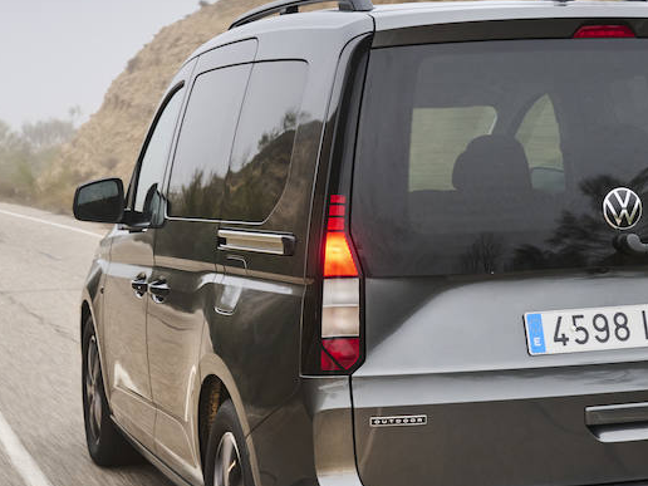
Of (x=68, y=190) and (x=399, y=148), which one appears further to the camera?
(x=68, y=190)

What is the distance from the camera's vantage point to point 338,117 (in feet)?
12.7

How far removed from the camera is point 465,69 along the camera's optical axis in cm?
390

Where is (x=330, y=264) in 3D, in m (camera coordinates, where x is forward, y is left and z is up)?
(3.78, -0.02, -0.06)

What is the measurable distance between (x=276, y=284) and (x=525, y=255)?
744mm

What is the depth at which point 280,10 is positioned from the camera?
4.99 m

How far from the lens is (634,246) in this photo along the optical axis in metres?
3.84

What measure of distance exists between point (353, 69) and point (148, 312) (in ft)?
6.71

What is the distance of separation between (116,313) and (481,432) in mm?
2978

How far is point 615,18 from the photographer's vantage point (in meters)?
3.97

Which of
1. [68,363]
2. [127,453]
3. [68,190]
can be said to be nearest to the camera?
[127,453]

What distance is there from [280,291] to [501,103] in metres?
0.83

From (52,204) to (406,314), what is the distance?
1222 inches

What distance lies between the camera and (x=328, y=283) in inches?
149

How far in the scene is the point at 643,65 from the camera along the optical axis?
3.99 meters

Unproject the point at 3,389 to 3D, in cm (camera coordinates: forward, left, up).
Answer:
(927, 207, -95)

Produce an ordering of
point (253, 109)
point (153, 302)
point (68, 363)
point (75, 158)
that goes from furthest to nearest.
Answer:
1. point (75, 158)
2. point (68, 363)
3. point (153, 302)
4. point (253, 109)

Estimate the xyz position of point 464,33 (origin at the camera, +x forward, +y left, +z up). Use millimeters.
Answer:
(3891, -396, 594)

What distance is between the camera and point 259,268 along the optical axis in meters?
4.23

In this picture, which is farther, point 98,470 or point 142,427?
point 98,470

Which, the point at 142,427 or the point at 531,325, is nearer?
the point at 531,325

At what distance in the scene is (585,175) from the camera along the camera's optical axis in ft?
12.7

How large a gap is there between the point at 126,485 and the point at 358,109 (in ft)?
10.9
